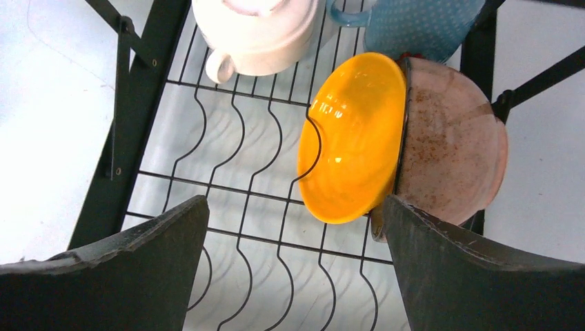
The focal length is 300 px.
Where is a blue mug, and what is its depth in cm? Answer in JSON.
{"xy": [415, 27], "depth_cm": 21.8}
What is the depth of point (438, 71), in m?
0.175
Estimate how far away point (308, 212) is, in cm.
25.6
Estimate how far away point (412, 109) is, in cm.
15.6
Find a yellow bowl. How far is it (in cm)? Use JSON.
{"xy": [356, 112], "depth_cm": 22.5}
